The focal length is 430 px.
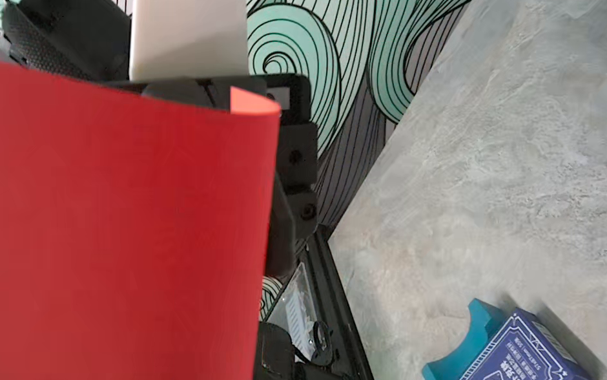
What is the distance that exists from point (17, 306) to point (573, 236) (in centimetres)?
34.8

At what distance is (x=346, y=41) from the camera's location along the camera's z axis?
25.04 inches

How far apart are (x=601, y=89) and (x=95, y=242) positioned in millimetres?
387

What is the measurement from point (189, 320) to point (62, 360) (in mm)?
25

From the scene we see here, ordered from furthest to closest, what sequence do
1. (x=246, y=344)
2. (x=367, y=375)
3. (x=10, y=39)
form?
(x=367, y=375) → (x=10, y=39) → (x=246, y=344)

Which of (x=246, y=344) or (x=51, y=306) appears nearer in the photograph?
(x=51, y=306)

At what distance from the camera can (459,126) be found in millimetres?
493

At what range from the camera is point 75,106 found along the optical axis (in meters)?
0.067

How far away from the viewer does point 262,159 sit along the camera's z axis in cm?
8.5

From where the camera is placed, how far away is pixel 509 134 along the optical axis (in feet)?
1.392

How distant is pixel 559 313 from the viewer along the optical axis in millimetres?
314

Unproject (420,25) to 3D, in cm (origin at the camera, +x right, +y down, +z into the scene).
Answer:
(15.9, -21.4, 64.2)

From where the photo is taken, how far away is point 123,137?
7.1 centimetres

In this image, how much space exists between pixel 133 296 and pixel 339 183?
0.652 meters

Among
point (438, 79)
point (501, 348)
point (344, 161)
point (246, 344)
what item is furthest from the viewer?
point (344, 161)

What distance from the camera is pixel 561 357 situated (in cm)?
28.4

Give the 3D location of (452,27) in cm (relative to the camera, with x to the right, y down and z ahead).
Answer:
(20.3, -21.1, 64.7)

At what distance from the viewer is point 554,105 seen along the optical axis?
389 millimetres

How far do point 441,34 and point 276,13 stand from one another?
235mm

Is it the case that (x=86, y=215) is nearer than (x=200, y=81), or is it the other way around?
(x=86, y=215)

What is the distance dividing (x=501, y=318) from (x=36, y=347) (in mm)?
338

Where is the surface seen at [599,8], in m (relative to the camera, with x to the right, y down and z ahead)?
(0.233, -0.135, 0.386)
